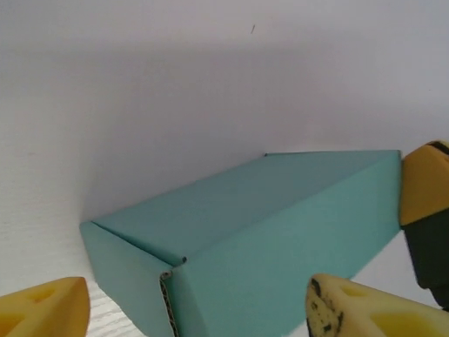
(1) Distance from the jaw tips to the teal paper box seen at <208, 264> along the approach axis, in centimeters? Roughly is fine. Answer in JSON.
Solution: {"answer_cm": 2}
